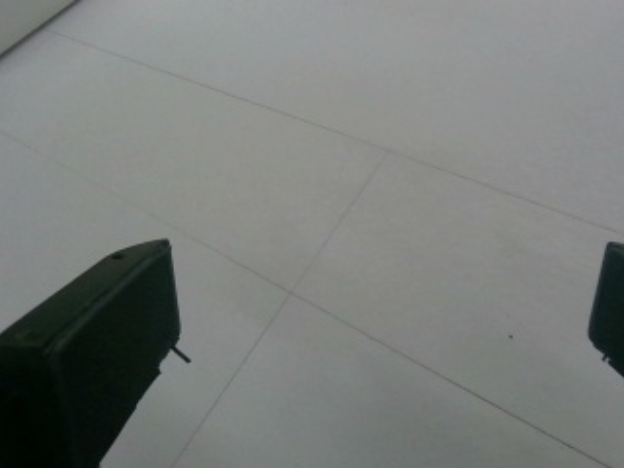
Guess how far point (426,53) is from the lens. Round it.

~0.26 m.

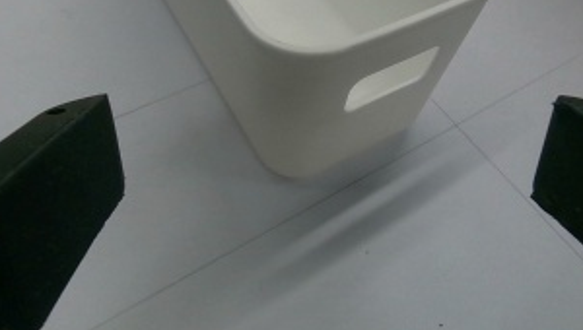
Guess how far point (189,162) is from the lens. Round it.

~0.21 m.

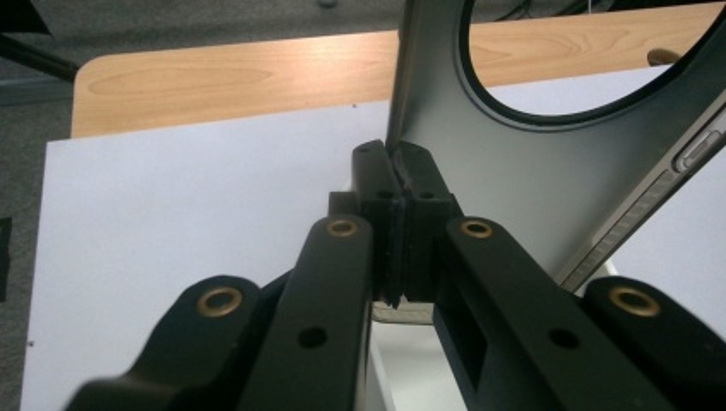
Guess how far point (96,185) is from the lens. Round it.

~0.23 m.

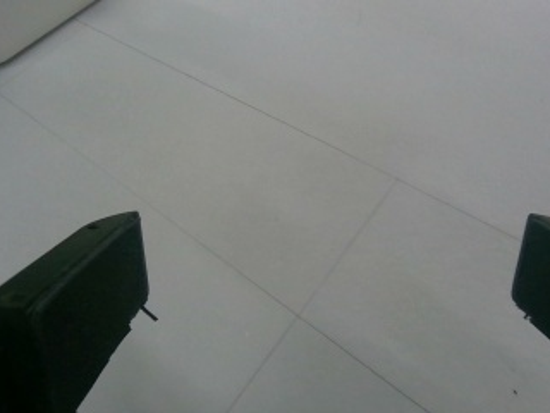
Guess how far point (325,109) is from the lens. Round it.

~0.24 m.

